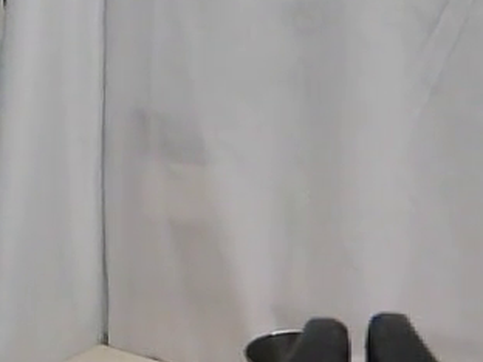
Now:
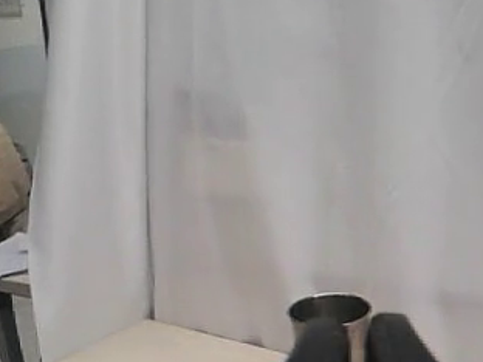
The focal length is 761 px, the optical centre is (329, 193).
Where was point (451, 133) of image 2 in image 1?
[417, 168]
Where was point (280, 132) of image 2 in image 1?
[242, 158]
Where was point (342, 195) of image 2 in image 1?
[305, 226]
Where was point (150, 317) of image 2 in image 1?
[104, 343]
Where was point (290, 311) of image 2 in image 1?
[246, 349]
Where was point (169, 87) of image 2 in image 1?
[127, 107]
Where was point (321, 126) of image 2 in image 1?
[284, 154]
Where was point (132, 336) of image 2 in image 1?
out of view
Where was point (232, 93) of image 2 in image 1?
[193, 117]
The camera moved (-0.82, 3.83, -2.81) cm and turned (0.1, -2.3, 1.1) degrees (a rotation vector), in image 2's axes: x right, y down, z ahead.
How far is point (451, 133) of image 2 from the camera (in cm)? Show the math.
Same point in image 1: (417, 168)
Lens distortion: small
Without the rotation = (417, 168) rotated by (-0.1, 2.3, -1.1) degrees = (448, 167)
Shift in y = 167 - 133 = 34 px
Pixels from centre = 167 - 193 = -26 px
Depth = (focal length * move down - pixels from centre * move ahead) / shift = (761 * 3.83 - (-26) * (-2.81)) / 34 = (2914.63 - 73.06) / 34 = 2841.57 / 34 = 83.6 cm
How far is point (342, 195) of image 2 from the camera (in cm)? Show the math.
Same point in image 1: (305, 226)
Lens distortion: small
Without the rotation = (305, 226) rotated by (-0.1, 2.3, -1.1) degrees = (336, 227)
Shift in y = 227 - 195 = 32 px
Pixels from centre = 227 - 193 = 34 px
Depth = (focal length * move down - pixels from centre * move ahead) / shift = (761 * 3.83 - 34 * (-2.81)) / 32 = (2914.63 - (-95.54)) / 32 = 3010.17 / 32 = 94.1 cm
